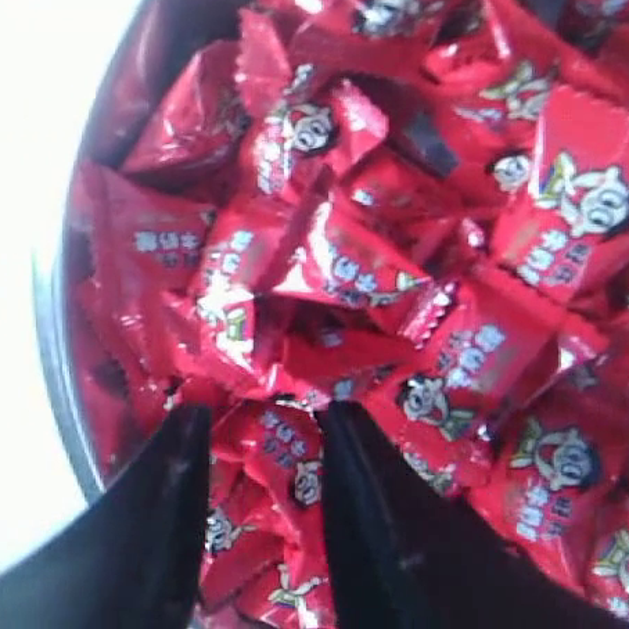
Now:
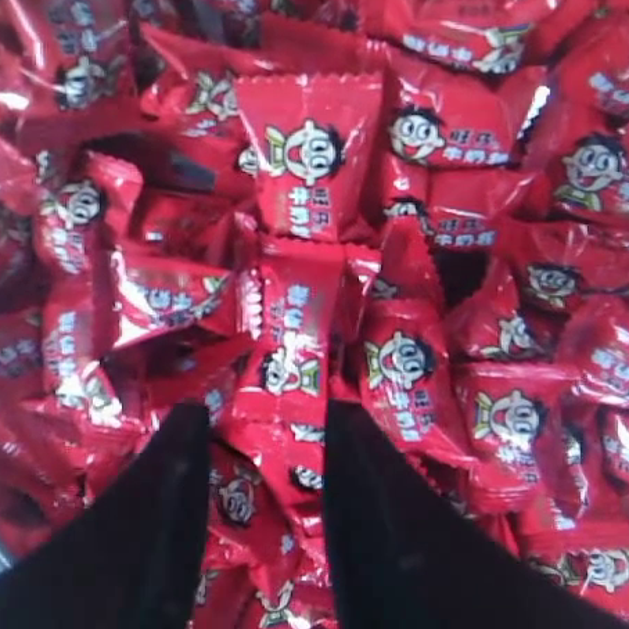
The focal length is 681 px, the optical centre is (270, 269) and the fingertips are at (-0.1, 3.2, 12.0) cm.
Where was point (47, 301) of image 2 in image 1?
[228, 207]
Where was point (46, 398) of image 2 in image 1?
[184, 298]
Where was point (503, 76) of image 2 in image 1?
out of view
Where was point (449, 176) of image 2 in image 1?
out of view
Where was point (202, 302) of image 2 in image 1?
[385, 294]
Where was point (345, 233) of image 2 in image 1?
[578, 301]
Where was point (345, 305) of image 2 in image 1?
[531, 371]
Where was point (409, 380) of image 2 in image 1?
[559, 482]
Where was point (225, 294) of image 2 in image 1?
[409, 295]
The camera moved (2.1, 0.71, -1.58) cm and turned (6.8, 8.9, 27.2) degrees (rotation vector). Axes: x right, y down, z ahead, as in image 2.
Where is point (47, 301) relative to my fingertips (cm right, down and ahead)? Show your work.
In image 1: (228, 207)
Lens distortion: small
With the camera's turn undone = (228, 207) rotated by (-6.8, -8.9, -27.2) degrees = (119, 336)
Disparity in x = 119 - 47 = 72 px
Pixels from centre = 119 - 270 = -151 px
Depth = (focal length × move right - pixels from centre × move ahead) / disparity = (681 × 2.1 - (-151) × (-1.58)) / 72 = (1430.1 - 238.58) / 72 = 1191.52 / 72 = 16.5 cm
Right of the camera = (x - centre x) × depth / focal length = (47 - 270) × 16.5 / 681 = -5.4 cm
Down from the camera = (y - centre y) × depth / focal length = (301 - 269) × 16.5 / 681 = 0.8 cm
Offset = (right, down, depth) - fingertips = (-5.4, 0.8, 16.5) - (-0.1, 3.2, 12.0) = (-5.3, -2.4, 4.5) cm
Between the fingers? no
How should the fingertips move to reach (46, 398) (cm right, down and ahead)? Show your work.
In image 1: (184, 298)
Lens distortion: small
With the camera's turn undone = (184, 298) rotated by (-6.8, -8.9, -27.2) degrees = (119, 442)
Disparity in x = 119 - 46 = 73 px
Pixels from centre = 119 - 270 = -151 px
Depth = (focal length × move right - pixels from centre × move ahead) / disparity = (681 × 2.1 - (-151) × (-1.58)) / 73 = (1430.1 - 238.58) / 73 = 1191.52 / 73 = 16.3 cm
Right of the camera = (x - centre x) × depth / focal length = (46 - 270) × 16.3 / 681 = -5.4 cm
Down from the camera = (y - centre y) × depth / focal length = (398 - 269) × 16.3 / 681 = 3.1 cm
Offset = (right, down, depth) - fingertips = (-5.4, 3.1, 16.3) - (-0.1, 3.2, 12.0) = (-5.3, -0.1, 4.3) cm
Between the fingers? no
